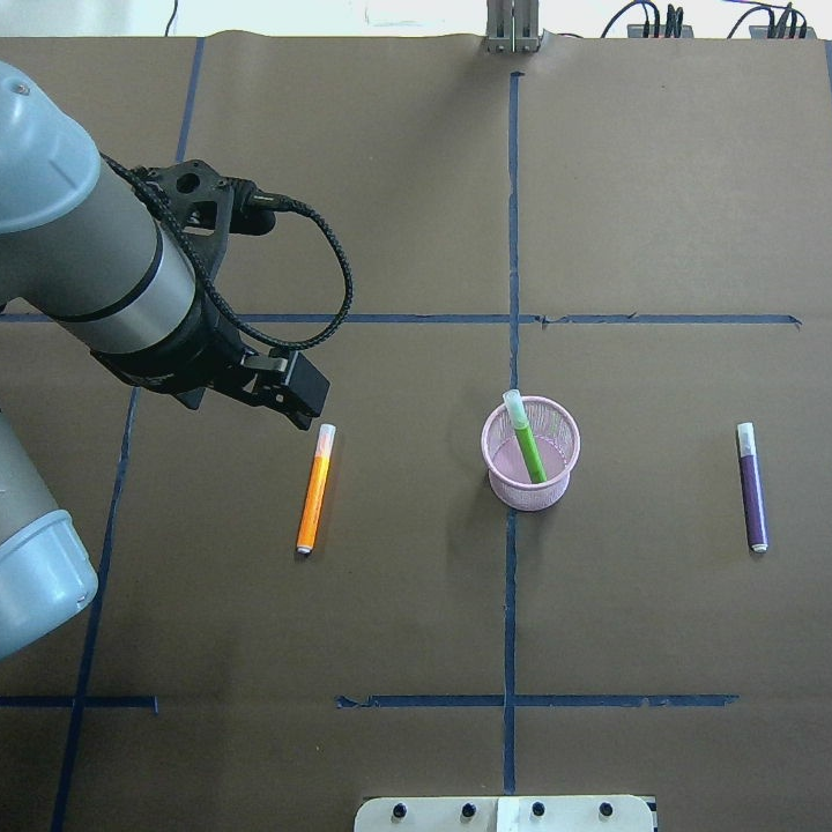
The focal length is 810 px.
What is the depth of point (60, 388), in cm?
86.0
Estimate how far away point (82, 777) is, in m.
0.731
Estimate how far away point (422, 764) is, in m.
0.736
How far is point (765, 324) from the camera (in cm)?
89.7
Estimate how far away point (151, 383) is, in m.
0.489
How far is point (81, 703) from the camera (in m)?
0.750
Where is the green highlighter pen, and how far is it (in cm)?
(513, 402), 75.4 cm
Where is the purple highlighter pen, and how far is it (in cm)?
(754, 495), 81.7 cm
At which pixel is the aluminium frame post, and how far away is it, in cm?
(512, 26), 99.2 cm
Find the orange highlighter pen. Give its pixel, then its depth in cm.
(325, 440), 84.1 cm
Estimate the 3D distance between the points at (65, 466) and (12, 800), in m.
0.311
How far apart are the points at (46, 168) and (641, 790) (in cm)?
66.4
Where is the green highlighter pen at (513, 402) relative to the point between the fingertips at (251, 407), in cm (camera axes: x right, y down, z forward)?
20.0, -0.6, 12.8
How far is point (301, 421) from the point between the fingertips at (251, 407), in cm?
5.3
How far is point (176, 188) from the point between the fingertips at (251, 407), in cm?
18.6
